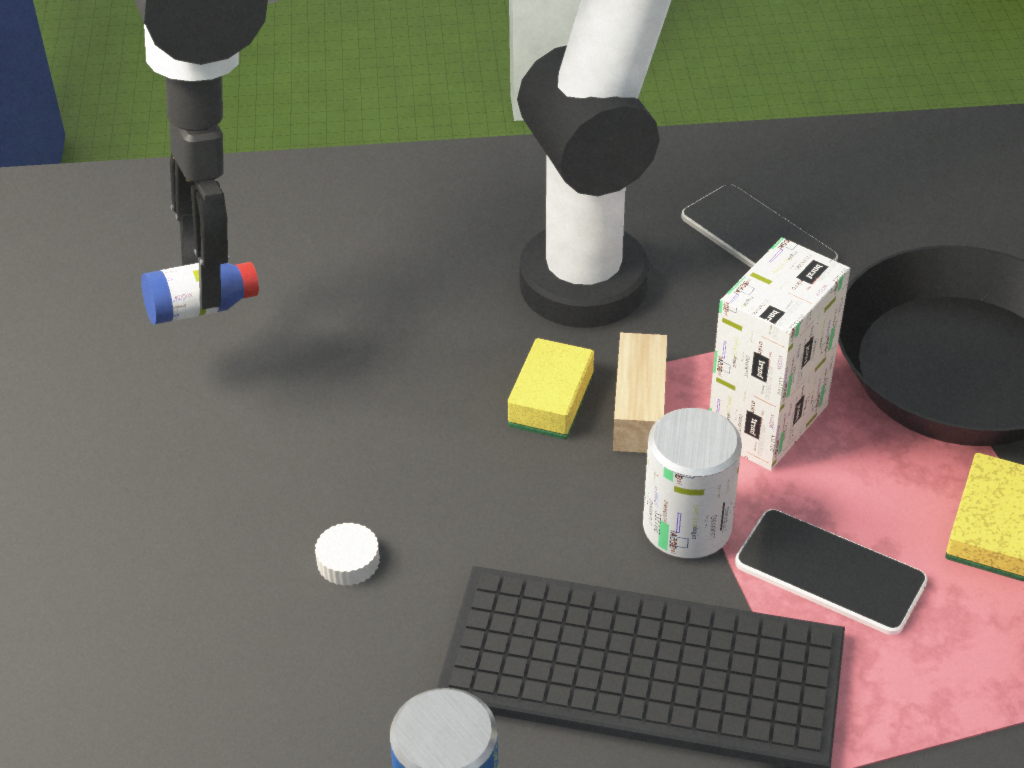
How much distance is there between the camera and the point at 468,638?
135.7 centimetres

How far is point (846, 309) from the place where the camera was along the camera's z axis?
5.208 ft

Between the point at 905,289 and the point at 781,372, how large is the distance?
11.05 inches

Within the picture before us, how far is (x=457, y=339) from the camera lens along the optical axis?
1622 mm

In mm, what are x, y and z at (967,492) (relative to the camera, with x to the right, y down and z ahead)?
(378, 90, 1441)

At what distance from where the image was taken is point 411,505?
58.23 inches

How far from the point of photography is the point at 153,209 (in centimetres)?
176.1

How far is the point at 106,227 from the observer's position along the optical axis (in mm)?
1742

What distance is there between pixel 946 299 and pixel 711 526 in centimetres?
39.9

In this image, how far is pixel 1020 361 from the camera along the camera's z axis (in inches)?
62.35

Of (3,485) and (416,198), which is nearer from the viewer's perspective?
(3,485)

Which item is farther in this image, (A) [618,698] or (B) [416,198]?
(B) [416,198]

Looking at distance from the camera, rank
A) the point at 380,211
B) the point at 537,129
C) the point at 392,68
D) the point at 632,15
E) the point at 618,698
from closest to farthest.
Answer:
the point at 618,698, the point at 632,15, the point at 537,129, the point at 380,211, the point at 392,68

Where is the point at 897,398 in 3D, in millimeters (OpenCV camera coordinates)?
(345, 13, 1553)

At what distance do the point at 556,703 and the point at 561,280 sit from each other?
461mm

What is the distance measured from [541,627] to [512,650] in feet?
0.104

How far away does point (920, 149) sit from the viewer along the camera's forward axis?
1816 millimetres
